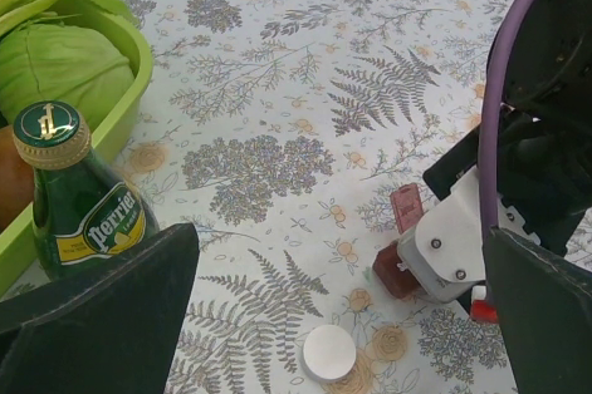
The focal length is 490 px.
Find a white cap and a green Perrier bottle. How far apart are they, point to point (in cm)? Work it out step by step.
White cap: at (328, 349), depth ≈ 35.0 cm
Green Perrier bottle: at (92, 217), depth ≈ 24.2 cm
Difference across the image ≈ 15.3 cm
Depth difference = 35.0 − 24.2 = 10.8 cm
Distance = √(difference across the image² + depth difference²) = √(15.3² + 10.8²) = 18.7 cm
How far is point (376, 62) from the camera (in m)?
0.533
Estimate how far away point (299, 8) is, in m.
0.555
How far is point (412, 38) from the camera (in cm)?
56.7
